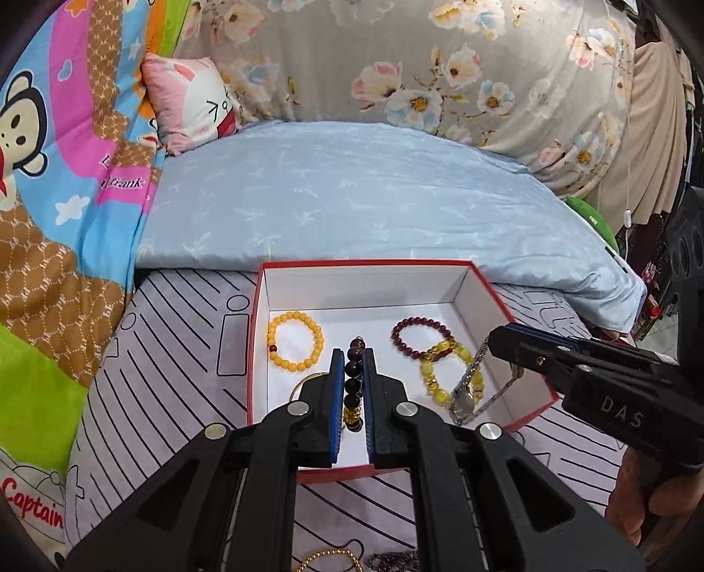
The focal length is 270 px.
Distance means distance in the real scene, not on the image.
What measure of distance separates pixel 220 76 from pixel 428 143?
80.8 centimetres

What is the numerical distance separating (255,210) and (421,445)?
0.377 m

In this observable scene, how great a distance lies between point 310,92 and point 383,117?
0.963 ft

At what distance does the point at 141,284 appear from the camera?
0.280 meters

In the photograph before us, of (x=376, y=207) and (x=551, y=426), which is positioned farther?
(x=376, y=207)

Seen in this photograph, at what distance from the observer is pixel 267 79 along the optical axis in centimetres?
72.7

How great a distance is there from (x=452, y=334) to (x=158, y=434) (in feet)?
1.026

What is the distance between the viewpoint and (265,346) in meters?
0.232

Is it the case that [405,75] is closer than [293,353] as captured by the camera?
No

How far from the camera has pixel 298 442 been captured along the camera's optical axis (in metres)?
0.068

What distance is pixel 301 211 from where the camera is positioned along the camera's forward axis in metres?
0.379

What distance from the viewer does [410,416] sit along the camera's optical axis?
0.074 meters

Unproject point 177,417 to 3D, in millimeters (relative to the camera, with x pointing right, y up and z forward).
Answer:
(-148, -112, 175)

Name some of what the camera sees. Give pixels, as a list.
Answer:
- dark bead bracelet (353, 381)
- dark red bracelet (420, 336)
- amber bracelet (445, 369)
- yellow bracelet (295, 339)

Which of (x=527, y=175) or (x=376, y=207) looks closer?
(x=376, y=207)

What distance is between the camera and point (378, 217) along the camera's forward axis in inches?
15.63

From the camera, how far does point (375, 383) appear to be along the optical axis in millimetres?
93

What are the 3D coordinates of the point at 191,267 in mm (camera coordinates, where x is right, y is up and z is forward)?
(-202, 23, 298)
